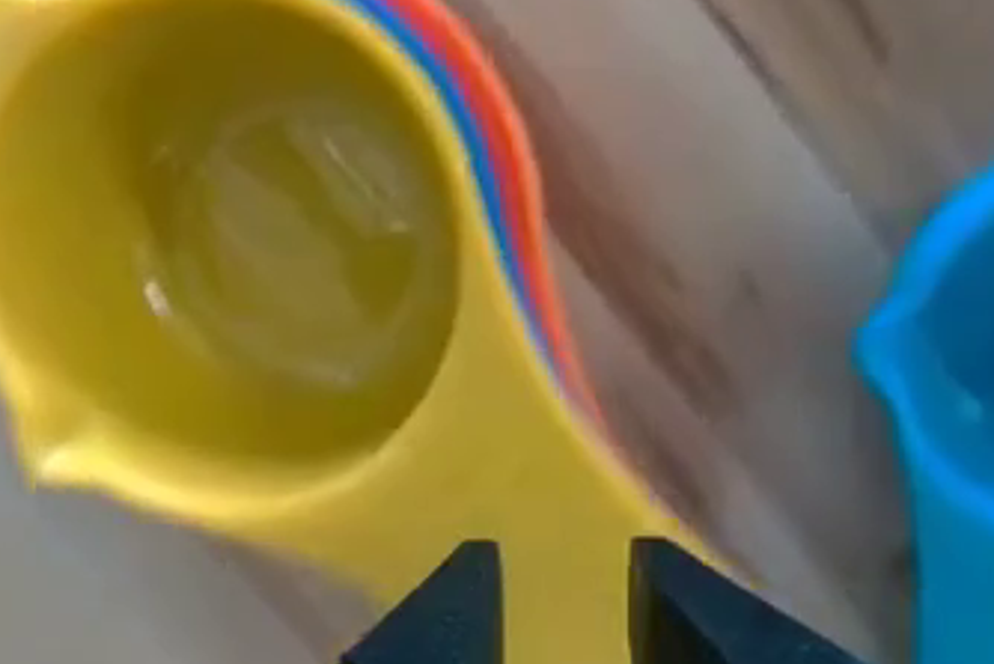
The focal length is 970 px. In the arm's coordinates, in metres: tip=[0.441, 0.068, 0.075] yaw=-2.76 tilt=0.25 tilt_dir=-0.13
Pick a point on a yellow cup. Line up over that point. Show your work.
Yellow cup: pixel (242, 245)
Where the gripper would land: (598, 524)
Gap right in the picture ≈ -0.069 m
Gap up in the picture ≈ 0.033 m
Picture right, in the arm's axes = (cos(yaw), sin(yaw)) = (cos(-2.76), sin(-2.76)) = (-0.928, -0.372)
Picture up, in the arm's axes = (-sin(yaw), cos(yaw)) = (0.372, -0.928)
Move = gap right × picture right + gap up × picture up = -0.069 × (-0.928, -0.372) + 0.033 × (0.372, -0.928) = (0.076, -0.005) m
Goal = tip + move = (0.441, 0.068) + (0.076, -0.005) = (0.517, 0.063) m
Distance to move = √(0.076² + (-0.005)²) = 0.076 m
Already lined up (within 0.02 m)? 0.076 ≥ 0.02, so no
